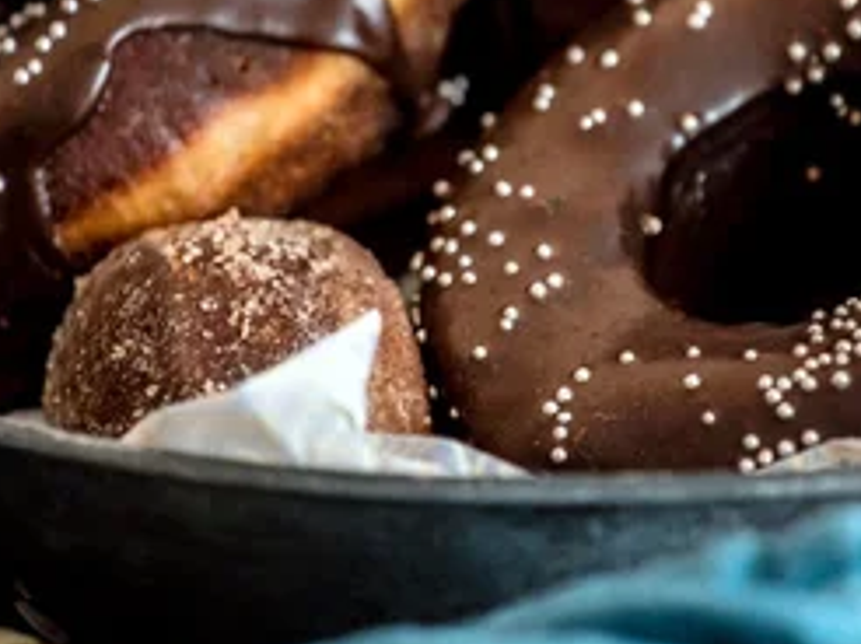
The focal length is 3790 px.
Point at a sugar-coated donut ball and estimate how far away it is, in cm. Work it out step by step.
Location: (222, 323)
Opposite edges: (54, 337), (400, 306)
Size in the image = sqrt((400 - 54)^2 + (337 - 306)^2) = 347 px
True size: about 3.4 cm
Distance = focal length * true size / size in the image = 3790 * 3.4 / 347 = 37.1 cm
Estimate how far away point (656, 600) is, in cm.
29.9
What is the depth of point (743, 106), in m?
0.392
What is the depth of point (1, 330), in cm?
40.8
